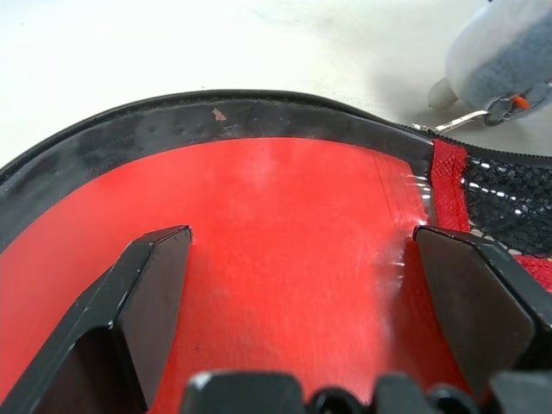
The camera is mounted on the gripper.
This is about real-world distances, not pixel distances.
[request] Could you work out the distance between point x=103, y=198 and point x=348, y=235?
[reply] I'd say 0.084 metres.
[request] When you look at this photo, can you tell me which of the two, point x=268, y=216 or point x=257, y=358, is positioned farther away from the camera that took it?
[reply] Point x=268, y=216 is the more distant one.
[request] Measure how far point x=268, y=216 and point x=257, y=358 are from each other.
[reply] I get 0.044 metres.
[request] From the camera, how far is point x=127, y=382?
[reply] Its depth is about 0.063 metres.
[request] Let me know the depth of point x=390, y=269.
[reply] Approximately 0.103 metres.
